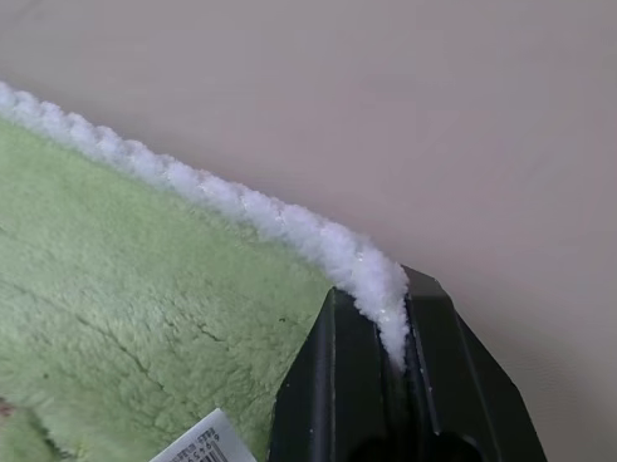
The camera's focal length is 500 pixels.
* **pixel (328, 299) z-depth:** 3.0 inches.
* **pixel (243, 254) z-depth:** 3.9 inches.
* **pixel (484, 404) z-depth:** 2.4 inches.
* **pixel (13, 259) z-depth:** 4.3 inches.
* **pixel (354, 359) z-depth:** 2.5 inches.
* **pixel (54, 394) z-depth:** 3.7 inches.
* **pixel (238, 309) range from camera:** 3.7 inches.
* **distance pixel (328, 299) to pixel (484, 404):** 1.1 inches.
